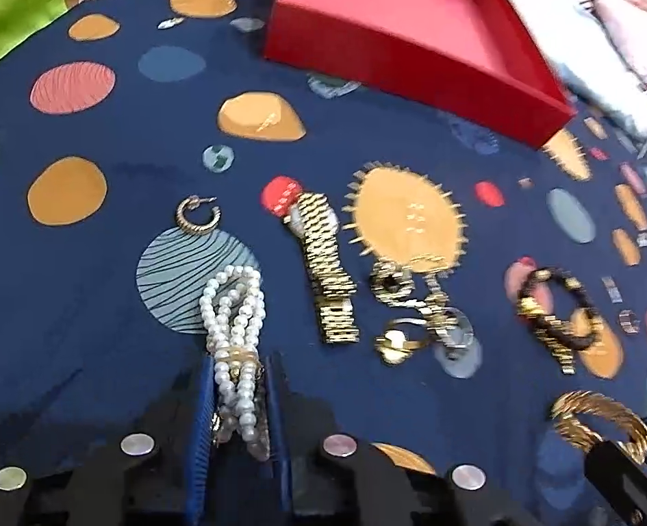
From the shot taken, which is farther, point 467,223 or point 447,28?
point 447,28

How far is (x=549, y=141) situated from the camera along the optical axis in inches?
12.02

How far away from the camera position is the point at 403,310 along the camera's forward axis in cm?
17.9

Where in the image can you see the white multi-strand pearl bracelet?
[235,317]

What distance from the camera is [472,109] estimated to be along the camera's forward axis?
0.915ft

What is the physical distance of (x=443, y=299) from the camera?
191 millimetres

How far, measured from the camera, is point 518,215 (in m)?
0.25

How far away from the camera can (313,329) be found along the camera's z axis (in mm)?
160

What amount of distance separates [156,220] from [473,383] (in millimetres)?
152

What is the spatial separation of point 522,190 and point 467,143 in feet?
0.16

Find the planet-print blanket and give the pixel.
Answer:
[101,372]

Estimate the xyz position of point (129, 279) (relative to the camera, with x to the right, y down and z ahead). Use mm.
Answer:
(-71, 6, 143)

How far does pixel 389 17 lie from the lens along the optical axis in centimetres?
32.7

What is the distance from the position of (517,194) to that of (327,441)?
240 millimetres

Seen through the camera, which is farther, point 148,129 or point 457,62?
point 457,62

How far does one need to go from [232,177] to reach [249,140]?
2.8cm

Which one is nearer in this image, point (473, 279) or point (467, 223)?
point (473, 279)

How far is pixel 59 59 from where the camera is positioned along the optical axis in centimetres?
19.6

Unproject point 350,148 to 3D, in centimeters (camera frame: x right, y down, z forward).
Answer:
(1.6, -6.1, 22.3)
